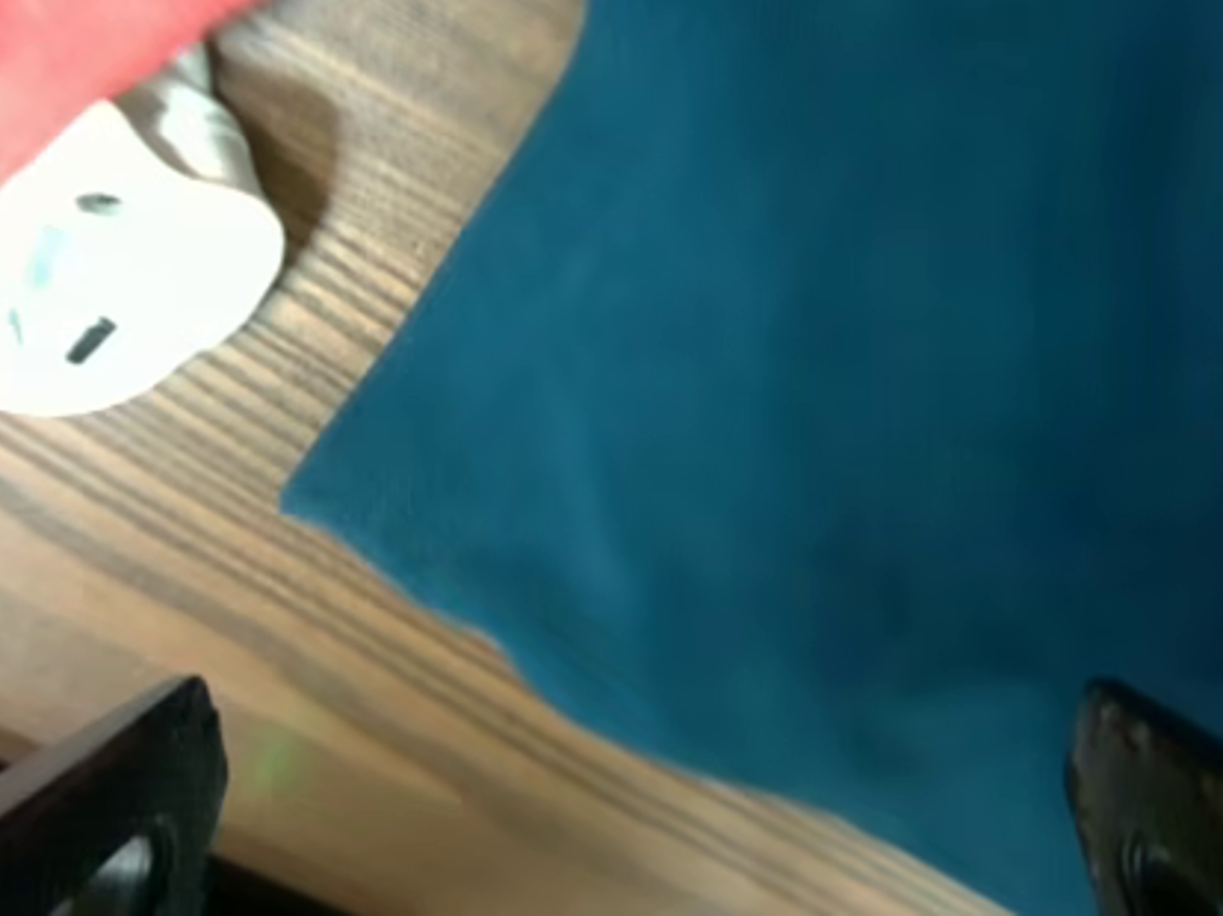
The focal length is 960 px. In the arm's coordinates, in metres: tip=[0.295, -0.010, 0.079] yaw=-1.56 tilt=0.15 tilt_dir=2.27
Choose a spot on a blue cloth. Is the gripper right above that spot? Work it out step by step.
Blue cloth: pixel (988, 359)
Going straight down, the gripper lands at: (705, 311)
Error right in the image ≈ 0.050 m
Error up in the image ≈ -0.006 m
Image right, in the arm's axes = (cos(yaw), sin(yaw)) = (cos(-1.56), sin(-1.56)) = (0.011, -1.000)
Image up, in the arm's axes = (-sin(yaw), cos(yaw)) = (1.000, 0.011)
Move = error right × image right + error up × image up = 0.050 × (0.011, -1.000) + (-0.006) × (1.000, 0.011) = (-0.005, -0.050) m
Goal = tip + move = (0.295, -0.010) + (-0.005, -0.050) = (0.290, -0.060) m
Length of the move = √((-0.005)² + (-0.050)²) = 0.050 m
Lined up (within 0.02 m)? 0.050 ≥ 0.02, so no
